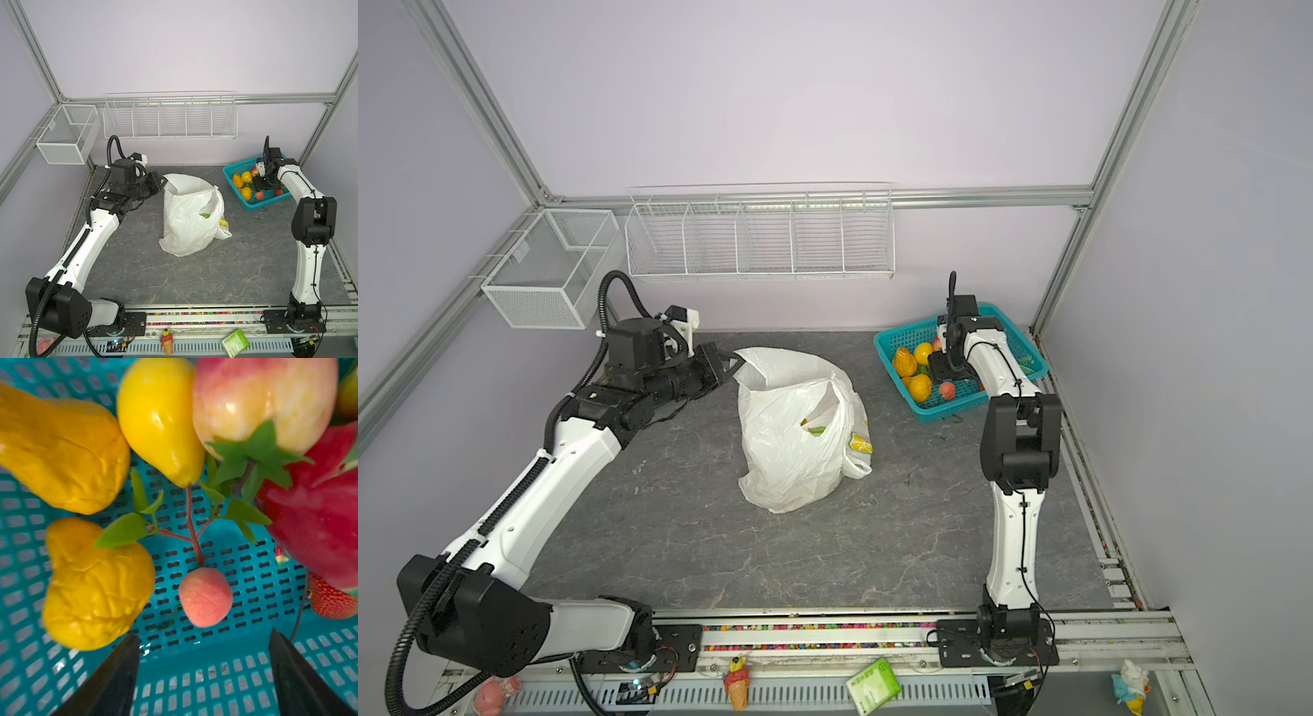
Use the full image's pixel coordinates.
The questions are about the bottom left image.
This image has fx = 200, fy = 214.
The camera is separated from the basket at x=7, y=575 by 12 cm.
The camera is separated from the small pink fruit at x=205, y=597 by 13 cm.
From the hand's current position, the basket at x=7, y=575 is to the left.
